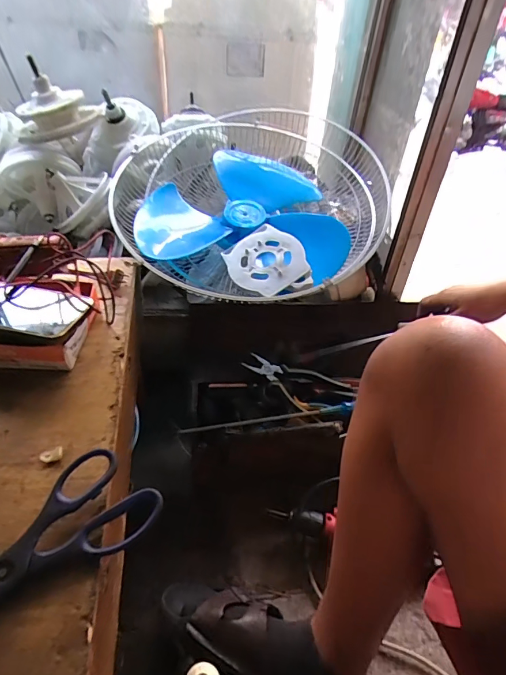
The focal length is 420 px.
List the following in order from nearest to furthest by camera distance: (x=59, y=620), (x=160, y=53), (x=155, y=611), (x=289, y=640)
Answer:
(x=59, y=620) → (x=289, y=640) → (x=155, y=611) → (x=160, y=53)

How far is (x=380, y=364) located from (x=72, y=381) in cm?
34.1

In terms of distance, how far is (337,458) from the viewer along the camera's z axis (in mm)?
703

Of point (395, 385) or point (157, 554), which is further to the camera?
point (157, 554)

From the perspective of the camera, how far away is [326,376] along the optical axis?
0.753 m

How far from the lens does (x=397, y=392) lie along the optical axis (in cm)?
32.2

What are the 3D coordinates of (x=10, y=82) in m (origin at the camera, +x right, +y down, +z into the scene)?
(-0.493, -0.519, 0.856)

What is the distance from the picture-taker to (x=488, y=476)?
0.296m

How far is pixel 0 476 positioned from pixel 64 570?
11.5cm

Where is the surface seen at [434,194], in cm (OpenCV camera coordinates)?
(30.4, -23.9, 70.4)

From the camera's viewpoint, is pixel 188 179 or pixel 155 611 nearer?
pixel 155 611

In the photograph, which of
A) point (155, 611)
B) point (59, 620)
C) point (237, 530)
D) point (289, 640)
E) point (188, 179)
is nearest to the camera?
point (59, 620)

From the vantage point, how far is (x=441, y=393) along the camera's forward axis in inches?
11.95

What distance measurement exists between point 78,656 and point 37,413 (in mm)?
232

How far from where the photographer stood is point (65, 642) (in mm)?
295

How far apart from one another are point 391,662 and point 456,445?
445 mm

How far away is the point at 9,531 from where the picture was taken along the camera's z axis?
349 mm

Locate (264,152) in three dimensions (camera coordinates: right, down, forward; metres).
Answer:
(0.024, -0.389, 0.886)

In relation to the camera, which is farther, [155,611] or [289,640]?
[155,611]

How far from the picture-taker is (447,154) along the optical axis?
0.652 meters

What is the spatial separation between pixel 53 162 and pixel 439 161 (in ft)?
2.216

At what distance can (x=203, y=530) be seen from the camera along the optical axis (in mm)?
667

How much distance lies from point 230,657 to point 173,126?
892 millimetres
